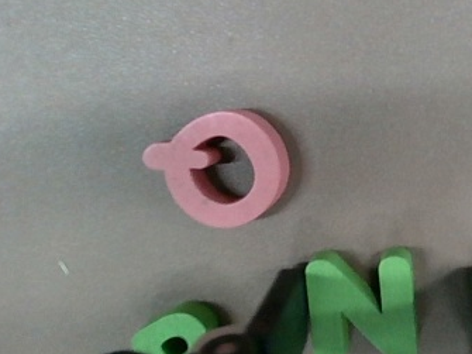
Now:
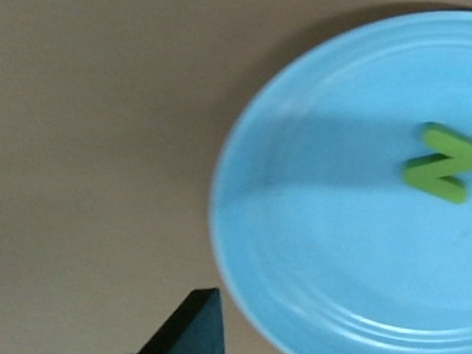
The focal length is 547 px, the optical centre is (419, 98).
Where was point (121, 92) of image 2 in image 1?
out of view
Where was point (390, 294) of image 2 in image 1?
out of view
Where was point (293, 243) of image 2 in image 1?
out of view
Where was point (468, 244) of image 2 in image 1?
out of view
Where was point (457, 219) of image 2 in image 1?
out of view
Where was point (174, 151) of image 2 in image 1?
out of view
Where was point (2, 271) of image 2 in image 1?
out of view
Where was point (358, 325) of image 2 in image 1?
out of view
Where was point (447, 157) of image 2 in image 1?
out of view
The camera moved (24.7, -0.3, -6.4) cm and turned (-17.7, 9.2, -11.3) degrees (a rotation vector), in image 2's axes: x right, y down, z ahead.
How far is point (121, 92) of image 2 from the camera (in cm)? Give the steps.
Same point in image 1: out of view, so can't triangulate
Depth by eye ~ 22.9 cm
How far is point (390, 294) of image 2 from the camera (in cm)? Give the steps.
Same point in image 1: out of view, so can't triangulate
Depth by eye ~ 27.0 cm
